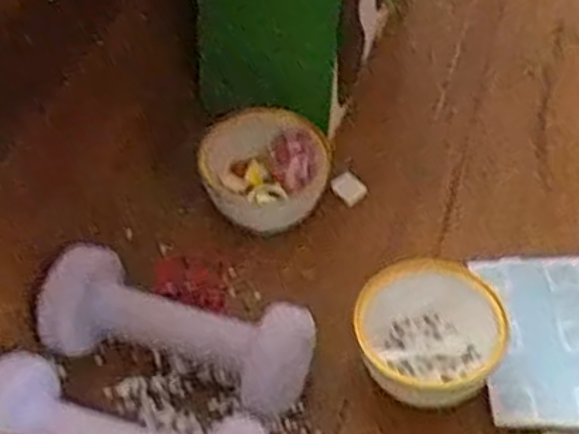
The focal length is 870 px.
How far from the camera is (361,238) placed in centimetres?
68.8

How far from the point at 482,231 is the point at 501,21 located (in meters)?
0.28

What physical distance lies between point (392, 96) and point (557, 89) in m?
0.16

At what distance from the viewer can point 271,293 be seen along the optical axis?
64.7cm

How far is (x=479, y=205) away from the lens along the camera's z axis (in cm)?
70.7

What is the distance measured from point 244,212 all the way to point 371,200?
0.11 metres

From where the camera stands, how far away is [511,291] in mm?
632

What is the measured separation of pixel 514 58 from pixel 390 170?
0.21 metres

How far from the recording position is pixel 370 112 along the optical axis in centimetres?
80.3

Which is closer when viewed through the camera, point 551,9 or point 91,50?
point 91,50

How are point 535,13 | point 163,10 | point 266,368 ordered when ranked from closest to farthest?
1. point 266,368
2. point 163,10
3. point 535,13

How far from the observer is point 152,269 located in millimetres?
663

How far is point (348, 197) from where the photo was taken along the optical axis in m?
0.72

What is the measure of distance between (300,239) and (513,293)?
170mm

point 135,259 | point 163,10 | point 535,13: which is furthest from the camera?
point 535,13

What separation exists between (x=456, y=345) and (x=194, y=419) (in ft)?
0.61

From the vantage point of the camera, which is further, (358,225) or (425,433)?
(358,225)

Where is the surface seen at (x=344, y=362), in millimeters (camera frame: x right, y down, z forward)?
(39, 104, 618)

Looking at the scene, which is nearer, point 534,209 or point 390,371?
point 390,371

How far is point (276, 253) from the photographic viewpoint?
679mm

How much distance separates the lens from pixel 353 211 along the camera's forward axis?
2.319ft

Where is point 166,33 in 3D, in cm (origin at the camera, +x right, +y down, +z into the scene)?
(-8.8, -13.2, 63.0)

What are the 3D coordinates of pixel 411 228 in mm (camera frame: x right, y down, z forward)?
(98, 9, 696)
